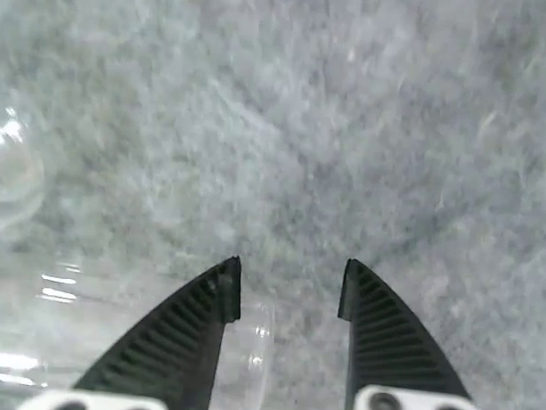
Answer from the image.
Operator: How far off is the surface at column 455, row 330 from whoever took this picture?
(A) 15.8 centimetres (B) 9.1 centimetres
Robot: (A) 15.8 centimetres
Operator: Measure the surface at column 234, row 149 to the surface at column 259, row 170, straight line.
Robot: 1.1 centimetres.
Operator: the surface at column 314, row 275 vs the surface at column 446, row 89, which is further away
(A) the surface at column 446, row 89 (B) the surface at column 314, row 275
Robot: (B) the surface at column 314, row 275
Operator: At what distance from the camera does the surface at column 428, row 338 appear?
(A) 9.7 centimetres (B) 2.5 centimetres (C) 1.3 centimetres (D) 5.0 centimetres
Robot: (A) 9.7 centimetres
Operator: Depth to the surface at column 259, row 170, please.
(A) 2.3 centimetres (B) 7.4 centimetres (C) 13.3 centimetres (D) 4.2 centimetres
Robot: (C) 13.3 centimetres
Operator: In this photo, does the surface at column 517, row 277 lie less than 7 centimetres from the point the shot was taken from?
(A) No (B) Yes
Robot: (A) No
